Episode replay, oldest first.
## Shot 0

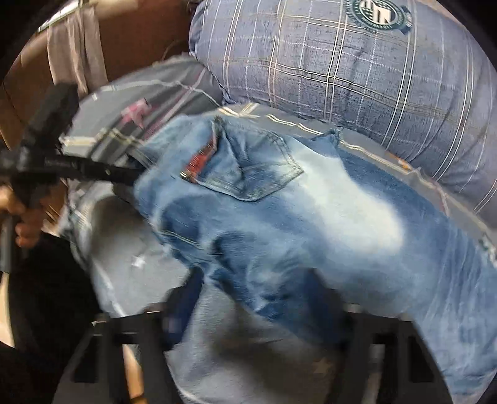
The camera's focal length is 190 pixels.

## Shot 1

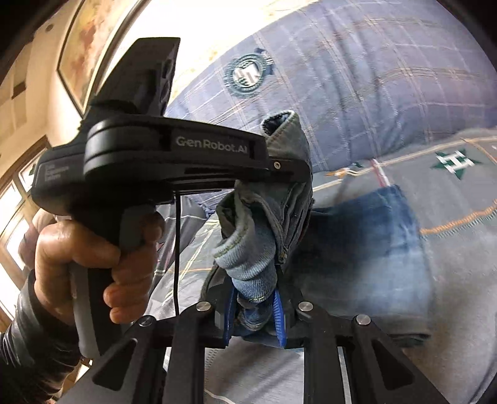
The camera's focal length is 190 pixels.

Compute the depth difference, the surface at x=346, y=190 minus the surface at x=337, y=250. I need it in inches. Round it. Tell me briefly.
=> By about 4 inches.
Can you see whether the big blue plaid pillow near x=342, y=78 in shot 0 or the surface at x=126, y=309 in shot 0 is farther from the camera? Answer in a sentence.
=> I'd go with the big blue plaid pillow near x=342, y=78 in shot 0.
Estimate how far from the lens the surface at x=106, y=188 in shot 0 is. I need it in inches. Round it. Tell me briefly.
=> Looks like 10 inches.
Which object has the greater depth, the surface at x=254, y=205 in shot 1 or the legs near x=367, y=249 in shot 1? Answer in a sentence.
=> My answer is the legs near x=367, y=249 in shot 1.
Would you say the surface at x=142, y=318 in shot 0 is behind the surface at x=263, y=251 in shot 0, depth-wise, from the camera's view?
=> No.
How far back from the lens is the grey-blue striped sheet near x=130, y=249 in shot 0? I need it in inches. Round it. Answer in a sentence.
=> It's about 7 inches away.
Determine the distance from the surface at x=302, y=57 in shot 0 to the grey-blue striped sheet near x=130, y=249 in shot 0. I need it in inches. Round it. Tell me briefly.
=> Close to 19 inches.
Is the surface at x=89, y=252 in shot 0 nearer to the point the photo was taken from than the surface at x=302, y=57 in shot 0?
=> Yes.
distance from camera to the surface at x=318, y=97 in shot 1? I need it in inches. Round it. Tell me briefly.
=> Roughly 14 inches.
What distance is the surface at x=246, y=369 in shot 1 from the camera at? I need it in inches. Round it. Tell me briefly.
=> 7 inches or so.
